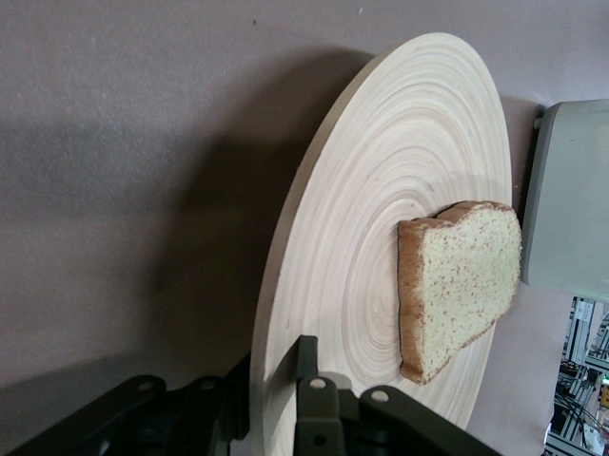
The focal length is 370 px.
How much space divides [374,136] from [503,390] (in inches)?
23.64

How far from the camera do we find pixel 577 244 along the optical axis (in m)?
0.438

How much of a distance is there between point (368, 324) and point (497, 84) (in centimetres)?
28.4

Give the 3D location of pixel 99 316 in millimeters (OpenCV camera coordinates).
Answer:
(-73, 30, 129)

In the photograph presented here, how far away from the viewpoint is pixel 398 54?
0.158 metres

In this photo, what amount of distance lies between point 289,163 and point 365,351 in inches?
4.64

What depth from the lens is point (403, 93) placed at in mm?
177

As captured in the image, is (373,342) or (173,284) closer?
(173,284)

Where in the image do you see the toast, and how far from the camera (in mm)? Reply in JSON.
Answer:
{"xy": [461, 285], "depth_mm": 257}

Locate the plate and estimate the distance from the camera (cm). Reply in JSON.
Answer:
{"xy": [381, 189], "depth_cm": 19.8}

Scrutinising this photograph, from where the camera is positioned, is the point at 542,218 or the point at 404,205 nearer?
the point at 404,205

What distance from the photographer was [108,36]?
0.117 metres

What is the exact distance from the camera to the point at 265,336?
0.121m

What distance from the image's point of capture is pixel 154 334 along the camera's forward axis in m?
0.145

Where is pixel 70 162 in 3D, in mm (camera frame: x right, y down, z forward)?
(-75, -22, 115)

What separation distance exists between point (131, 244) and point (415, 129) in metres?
0.153

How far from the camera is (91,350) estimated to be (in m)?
0.129

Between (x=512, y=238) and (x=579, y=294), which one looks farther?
(x=579, y=294)

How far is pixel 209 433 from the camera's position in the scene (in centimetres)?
8.8
